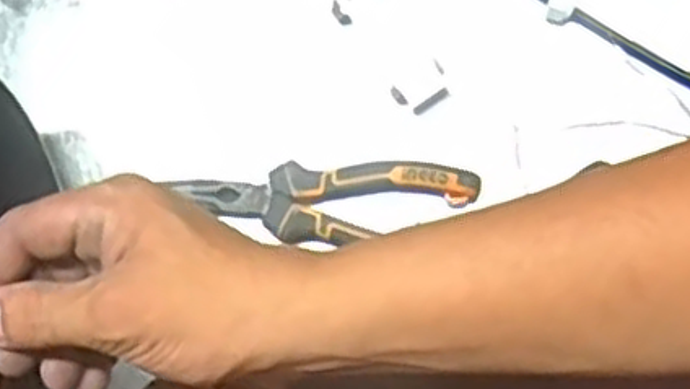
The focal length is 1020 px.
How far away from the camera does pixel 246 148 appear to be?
2.037 ft

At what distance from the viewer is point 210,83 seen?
24.76 inches

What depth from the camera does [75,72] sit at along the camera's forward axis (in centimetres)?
64.4

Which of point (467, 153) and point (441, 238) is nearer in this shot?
point (441, 238)

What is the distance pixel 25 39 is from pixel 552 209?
15.91 inches

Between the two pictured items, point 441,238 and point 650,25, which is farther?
point 650,25

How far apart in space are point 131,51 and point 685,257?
0.399 metres

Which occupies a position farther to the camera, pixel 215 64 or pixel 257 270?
pixel 215 64

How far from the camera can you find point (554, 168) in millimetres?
604

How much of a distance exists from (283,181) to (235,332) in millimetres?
236

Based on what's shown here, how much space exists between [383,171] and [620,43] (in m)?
0.162

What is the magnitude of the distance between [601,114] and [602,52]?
0.121 ft

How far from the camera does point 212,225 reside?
0.386m

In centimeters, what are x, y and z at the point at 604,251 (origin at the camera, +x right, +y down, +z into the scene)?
(9.2, 2.0, 35.8)

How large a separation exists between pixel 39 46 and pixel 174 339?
342 mm

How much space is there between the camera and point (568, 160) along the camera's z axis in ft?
1.980

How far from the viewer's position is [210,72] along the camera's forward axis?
629 mm

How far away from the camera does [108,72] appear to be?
2.106 feet

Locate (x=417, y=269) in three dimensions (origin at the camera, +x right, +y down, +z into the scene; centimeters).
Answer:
(2.6, 2.7, 36.8)

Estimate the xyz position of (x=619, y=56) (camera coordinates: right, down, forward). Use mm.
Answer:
(163, -82, 600)

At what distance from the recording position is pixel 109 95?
641 millimetres
